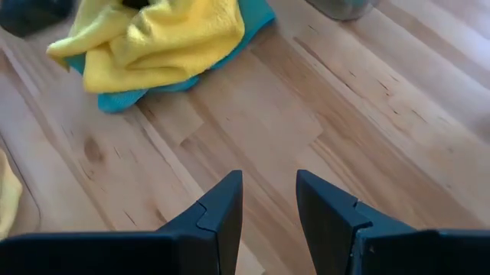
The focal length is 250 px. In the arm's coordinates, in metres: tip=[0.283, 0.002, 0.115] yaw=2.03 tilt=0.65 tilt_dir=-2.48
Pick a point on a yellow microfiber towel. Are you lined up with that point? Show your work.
Yellow microfiber towel: at (151, 46)
Where the gripper would land, going straight down: (282, 195)
Offset right in the picture: about -0.097 m
Offset up in the picture: about 0.114 m
Picture right, in the arm's axes = (cos(yaw), sin(yaw)) = (cos(2.03), sin(2.03)) = (-0.443, 0.896)
Picture up, in the arm's axes = (-sin(yaw), cos(yaw)) = (-0.896, -0.443)
Move = offset right * picture right + offset up * picture up = -0.097 * (-0.443, 0.896) + 0.114 * (-0.896, -0.443) = (-0.059, -0.137) m
New position = tip + move = (0.283, 0.002) + (-0.059, -0.137) = (0.224, -0.135) m
Distance to move = sqrt((-0.059)^2 + (-0.137)^2) = 0.149 m
Lined up (within 0.02 m)? 0.149 >= 0.02, so no
